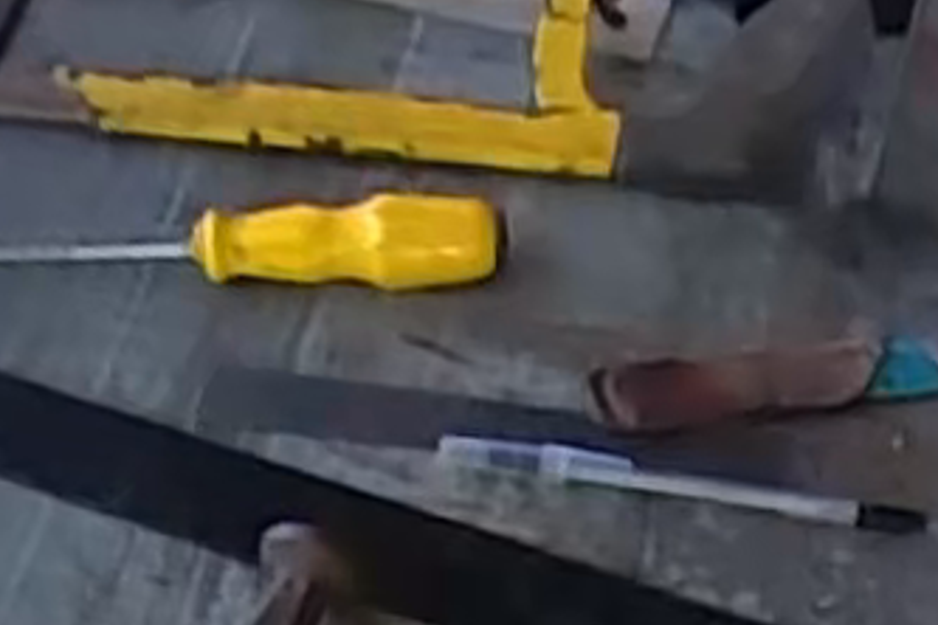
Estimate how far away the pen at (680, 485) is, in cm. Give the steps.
Edges: (437, 445), (926, 522)
Actual size across the line of sight ≈ 15.6 cm
Size in the image = √((926 - 437)² + (522 - 445)²) = 495 px
Focal length ≈ 1960 px
Distance = focal length · actual size / size in the image = 1960 · 15.6 / 495 = 61.8 cm
